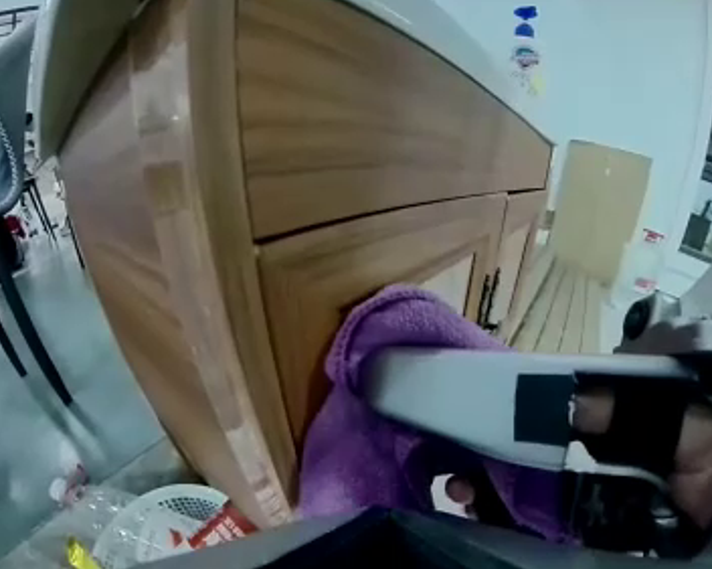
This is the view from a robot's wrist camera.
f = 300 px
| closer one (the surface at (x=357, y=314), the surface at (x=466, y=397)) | surface at (x=466, y=397) |
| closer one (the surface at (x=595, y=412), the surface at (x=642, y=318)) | surface at (x=595, y=412) |
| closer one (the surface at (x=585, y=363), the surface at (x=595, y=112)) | surface at (x=585, y=363) |
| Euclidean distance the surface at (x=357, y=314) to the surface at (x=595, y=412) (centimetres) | 9 |
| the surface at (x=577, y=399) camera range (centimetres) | 6 |
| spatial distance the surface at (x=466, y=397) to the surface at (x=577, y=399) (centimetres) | 3 |
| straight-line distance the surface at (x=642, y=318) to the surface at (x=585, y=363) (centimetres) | 7 |
